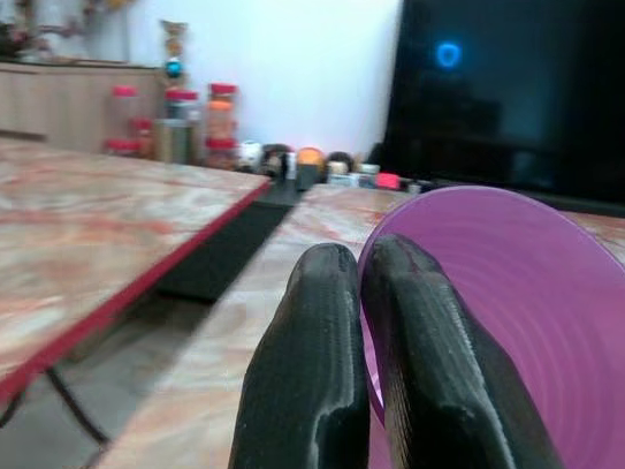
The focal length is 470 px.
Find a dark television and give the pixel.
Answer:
(550, 77)

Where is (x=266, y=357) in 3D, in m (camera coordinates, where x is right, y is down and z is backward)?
(-0.006, 0.017, -0.066)

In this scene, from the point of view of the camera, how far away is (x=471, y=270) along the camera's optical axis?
5.40 inches

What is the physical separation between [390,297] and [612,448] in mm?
72

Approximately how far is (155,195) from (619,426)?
2.593 feet

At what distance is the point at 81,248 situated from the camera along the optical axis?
552 mm

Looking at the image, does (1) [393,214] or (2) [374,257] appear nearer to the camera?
(2) [374,257]

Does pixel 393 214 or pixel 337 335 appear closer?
pixel 337 335

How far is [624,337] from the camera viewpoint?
4.49 inches

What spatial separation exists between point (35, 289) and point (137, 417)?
219mm

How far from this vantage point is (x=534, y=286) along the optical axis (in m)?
0.131

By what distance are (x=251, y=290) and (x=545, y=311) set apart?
0.377m

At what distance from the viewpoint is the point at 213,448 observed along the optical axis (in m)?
0.286

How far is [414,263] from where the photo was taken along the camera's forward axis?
86 mm

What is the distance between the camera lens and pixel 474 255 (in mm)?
135

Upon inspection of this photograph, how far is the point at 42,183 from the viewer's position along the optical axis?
832 millimetres

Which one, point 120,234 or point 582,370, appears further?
point 120,234

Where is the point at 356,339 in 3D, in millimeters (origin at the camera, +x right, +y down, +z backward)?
(6, 15, -66)
